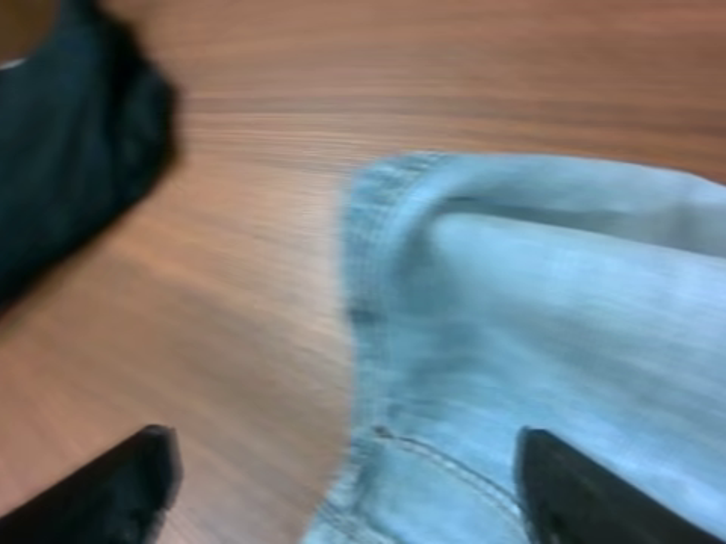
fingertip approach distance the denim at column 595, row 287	111 mm
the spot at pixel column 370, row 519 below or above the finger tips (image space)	below
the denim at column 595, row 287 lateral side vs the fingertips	right
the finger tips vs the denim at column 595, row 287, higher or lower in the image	lower
